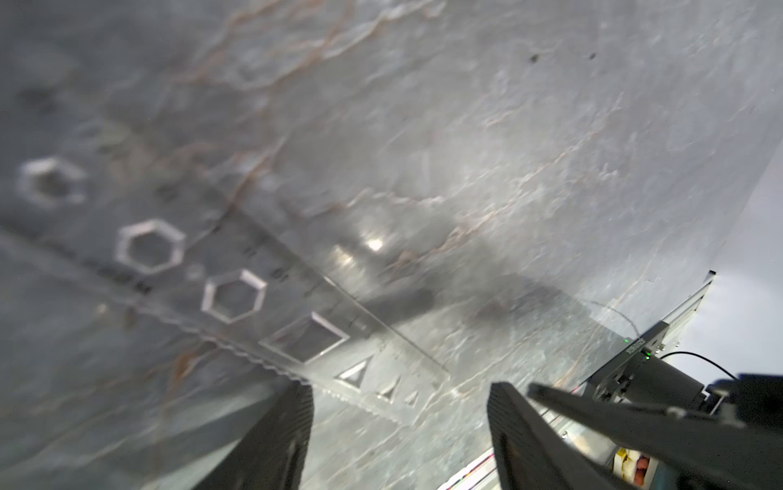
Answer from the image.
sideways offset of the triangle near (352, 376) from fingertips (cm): left: 1.6
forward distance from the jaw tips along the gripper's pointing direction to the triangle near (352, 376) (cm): 0.9
